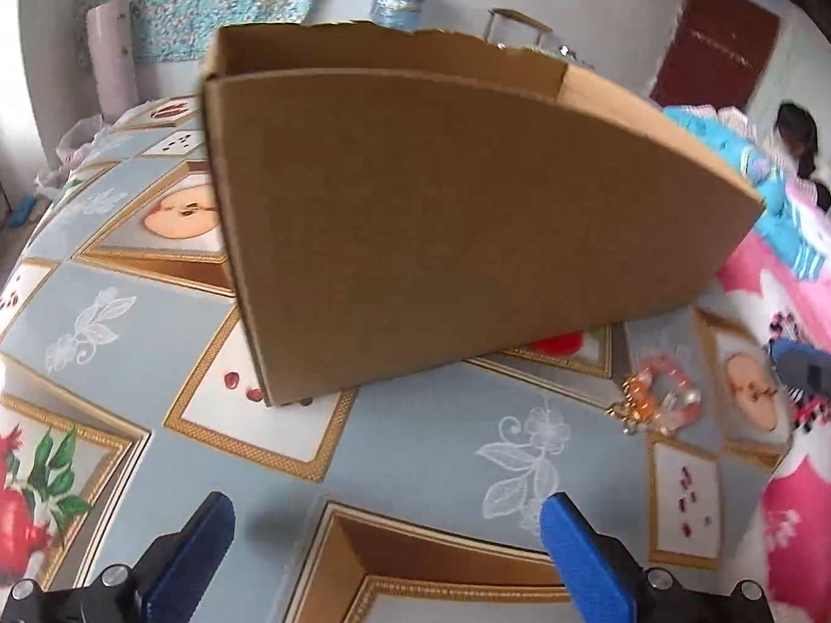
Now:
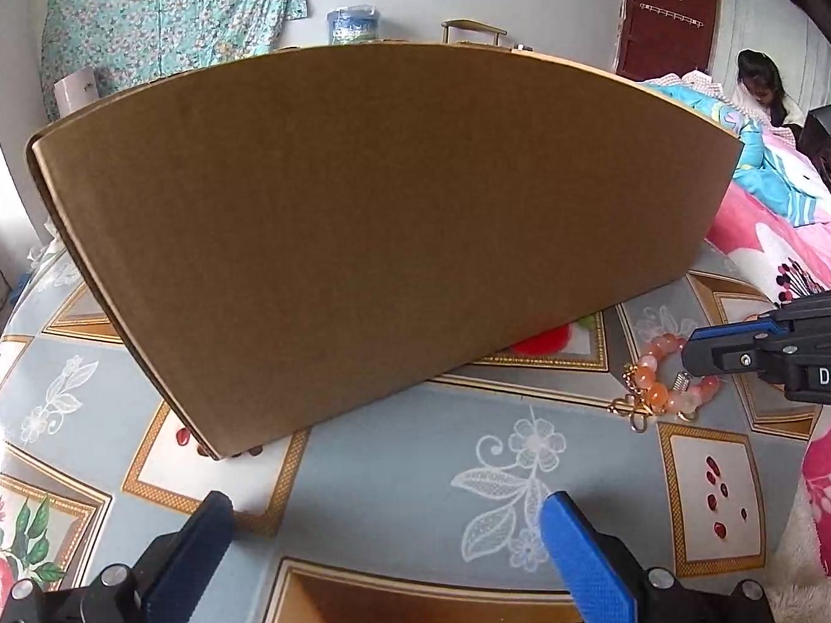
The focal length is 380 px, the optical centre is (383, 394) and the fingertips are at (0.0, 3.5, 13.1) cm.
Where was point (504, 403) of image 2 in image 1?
[524, 390]
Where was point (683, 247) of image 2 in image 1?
[693, 282]
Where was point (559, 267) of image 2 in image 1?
[593, 286]
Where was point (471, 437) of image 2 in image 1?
[495, 415]
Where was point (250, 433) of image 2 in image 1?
[310, 385]
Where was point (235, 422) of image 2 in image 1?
[302, 374]
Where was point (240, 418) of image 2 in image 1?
[309, 371]
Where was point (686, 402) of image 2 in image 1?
[670, 420]
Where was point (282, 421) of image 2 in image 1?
[339, 378]
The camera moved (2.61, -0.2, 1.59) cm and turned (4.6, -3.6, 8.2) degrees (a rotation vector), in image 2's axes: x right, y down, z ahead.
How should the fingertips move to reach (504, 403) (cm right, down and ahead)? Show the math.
In image 1: (524, 390)
Lens distortion: too large to triangulate
Estimated depth ≈ 13.9 cm
Right of the camera ≈ 4.6 cm
Down from the camera ≈ 0.3 cm
Offset = (right, down, depth) - fingertips = (4.6, 0.3, 13.9) - (0.0, 3.5, 13.1) = (4.6, -3.2, 0.8) cm
Between the fingers? no
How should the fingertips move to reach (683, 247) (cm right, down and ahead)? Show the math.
In image 1: (693, 282)
Lens distortion: too large to triangulate
Estimated depth ≈ 15.8 cm
Right of the camera ≈ 17.6 cm
Down from the camera ≈ -8.6 cm
Offset = (right, down, depth) - fingertips = (17.6, -8.6, 15.8) - (0.0, 3.5, 13.1) = (17.6, -12.1, 2.7) cm
Between the fingers? no
